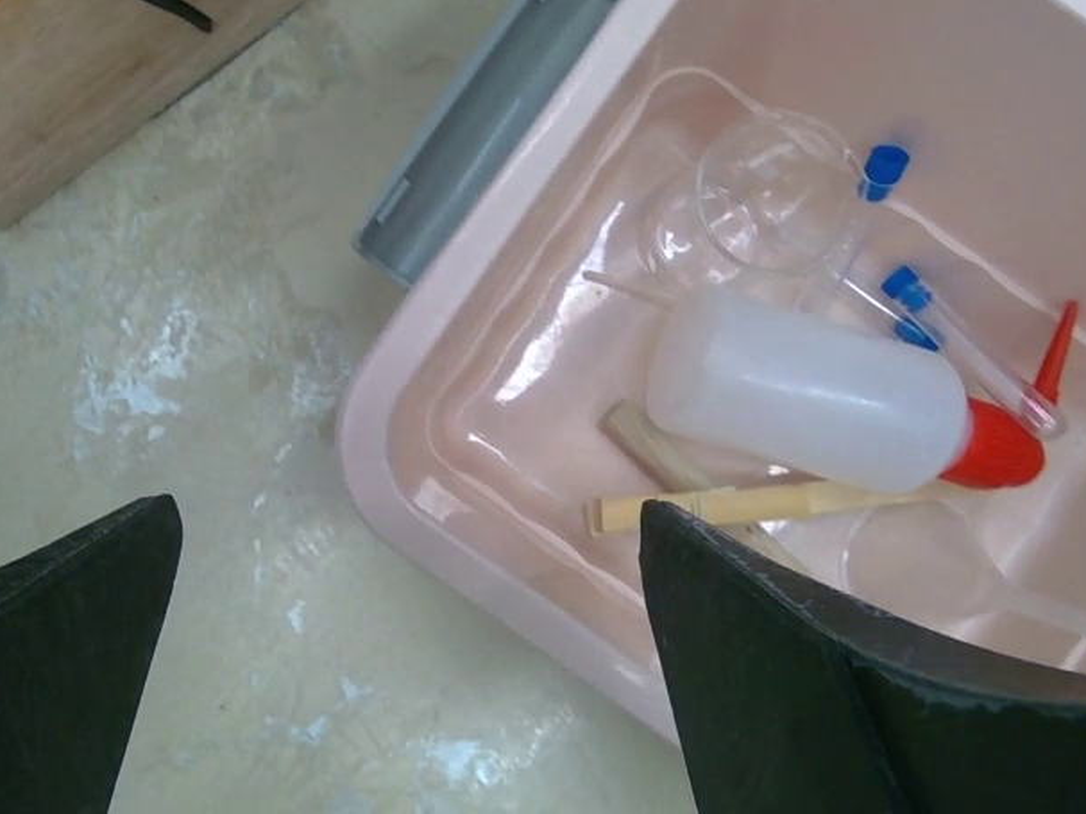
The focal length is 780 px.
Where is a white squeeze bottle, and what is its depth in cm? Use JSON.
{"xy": [795, 389], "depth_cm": 27.6}
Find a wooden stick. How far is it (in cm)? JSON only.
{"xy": [795, 500], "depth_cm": 30.7}
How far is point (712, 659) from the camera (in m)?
0.108
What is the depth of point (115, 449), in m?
0.327
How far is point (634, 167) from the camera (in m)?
0.329
